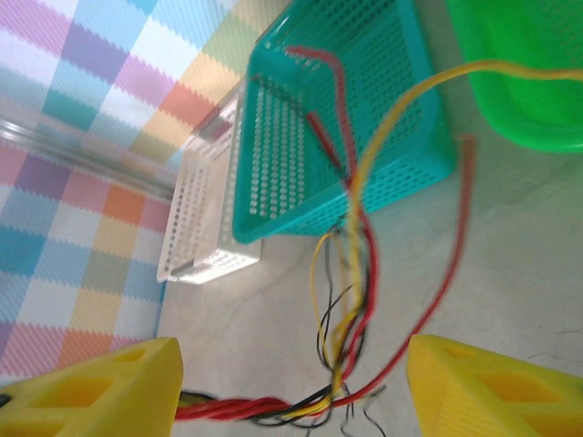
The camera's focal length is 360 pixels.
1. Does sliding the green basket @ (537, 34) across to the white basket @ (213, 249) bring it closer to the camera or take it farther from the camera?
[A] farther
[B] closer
[A] farther
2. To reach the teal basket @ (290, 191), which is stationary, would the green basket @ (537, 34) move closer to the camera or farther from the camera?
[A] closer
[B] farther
[B] farther
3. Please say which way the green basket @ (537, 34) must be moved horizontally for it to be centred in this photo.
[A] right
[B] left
[B] left
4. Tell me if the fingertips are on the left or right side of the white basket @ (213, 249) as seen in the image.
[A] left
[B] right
[B] right
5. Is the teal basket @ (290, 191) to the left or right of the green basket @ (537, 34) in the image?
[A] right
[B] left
[B] left
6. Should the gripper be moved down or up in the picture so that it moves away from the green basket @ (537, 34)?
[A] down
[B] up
[A] down
